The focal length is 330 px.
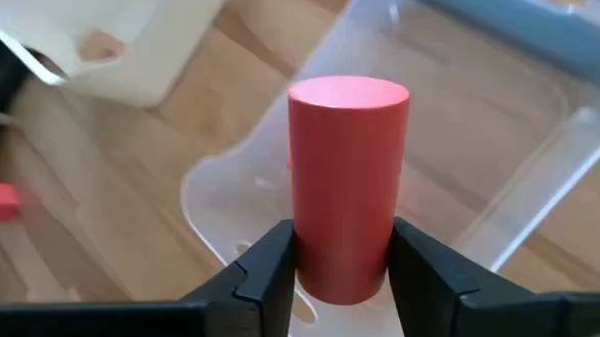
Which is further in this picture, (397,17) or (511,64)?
(397,17)

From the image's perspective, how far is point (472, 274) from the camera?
2.61 inches

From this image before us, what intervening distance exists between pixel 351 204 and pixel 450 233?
147 millimetres

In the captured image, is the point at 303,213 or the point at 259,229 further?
the point at 259,229

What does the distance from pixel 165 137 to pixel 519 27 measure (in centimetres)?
27.8

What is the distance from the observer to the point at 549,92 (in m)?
0.192

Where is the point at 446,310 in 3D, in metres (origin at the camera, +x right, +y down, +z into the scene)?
(0.028, 0.028, 0.063)

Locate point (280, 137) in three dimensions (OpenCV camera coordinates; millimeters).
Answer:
(-15, -24, 256)

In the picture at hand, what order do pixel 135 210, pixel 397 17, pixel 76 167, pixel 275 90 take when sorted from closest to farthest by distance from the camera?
pixel 397 17 < pixel 275 90 < pixel 135 210 < pixel 76 167

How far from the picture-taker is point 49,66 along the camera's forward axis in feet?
0.906

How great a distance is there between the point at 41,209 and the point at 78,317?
1.291ft

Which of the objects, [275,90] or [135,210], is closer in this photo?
[275,90]

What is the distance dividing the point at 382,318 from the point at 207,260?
0.453ft

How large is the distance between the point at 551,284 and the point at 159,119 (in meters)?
0.315

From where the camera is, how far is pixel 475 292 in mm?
59

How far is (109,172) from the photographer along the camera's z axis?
31.8 centimetres

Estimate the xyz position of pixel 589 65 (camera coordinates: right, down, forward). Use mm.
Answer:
(162, -58, 181)

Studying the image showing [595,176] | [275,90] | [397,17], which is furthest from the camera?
[275,90]

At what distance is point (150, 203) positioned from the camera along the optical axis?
292 millimetres

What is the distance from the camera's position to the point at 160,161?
0.296 m

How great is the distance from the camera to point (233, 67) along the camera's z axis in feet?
0.933

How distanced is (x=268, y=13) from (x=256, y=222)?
0.173 m

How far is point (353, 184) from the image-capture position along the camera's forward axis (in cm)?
7.8
